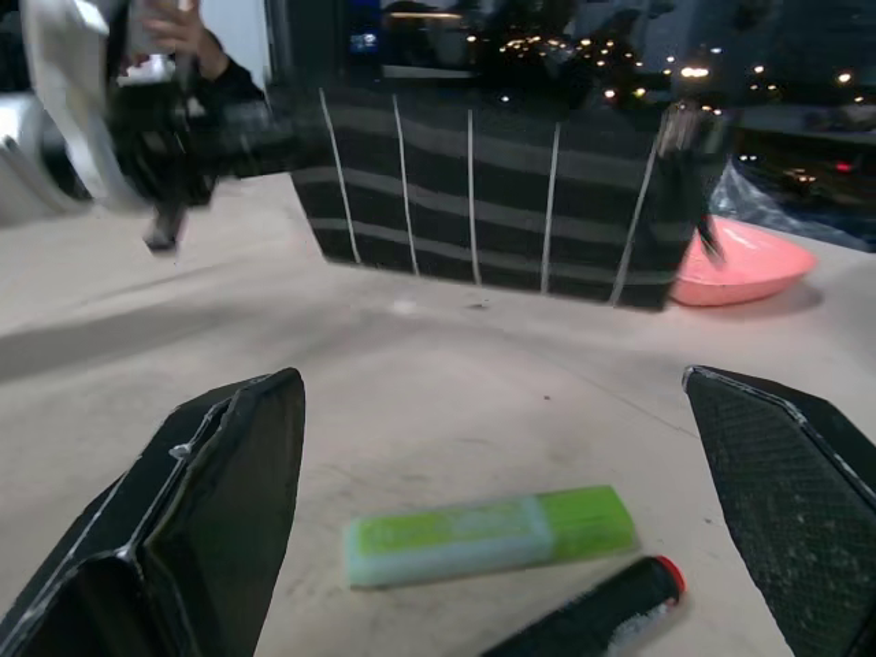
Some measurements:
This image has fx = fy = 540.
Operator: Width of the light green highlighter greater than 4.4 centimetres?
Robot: no
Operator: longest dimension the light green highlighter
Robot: Probably 10.9 centimetres.
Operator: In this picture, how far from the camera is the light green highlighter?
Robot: It's roughly 20.3 centimetres from the lens.
